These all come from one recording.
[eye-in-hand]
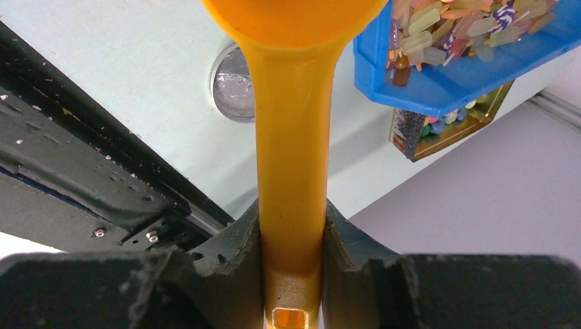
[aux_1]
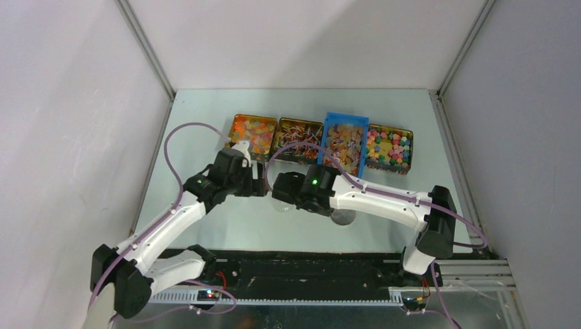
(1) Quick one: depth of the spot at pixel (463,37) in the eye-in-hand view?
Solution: Estimated at 0.287 m.
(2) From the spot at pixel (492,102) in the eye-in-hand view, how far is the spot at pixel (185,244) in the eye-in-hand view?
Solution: Just about 0.517 m.
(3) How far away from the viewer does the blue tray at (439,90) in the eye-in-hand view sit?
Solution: Depth: 0.288 m.
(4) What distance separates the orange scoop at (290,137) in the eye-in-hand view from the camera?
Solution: 0.086 m.
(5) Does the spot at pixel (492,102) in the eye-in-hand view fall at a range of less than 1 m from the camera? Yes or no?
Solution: Yes.
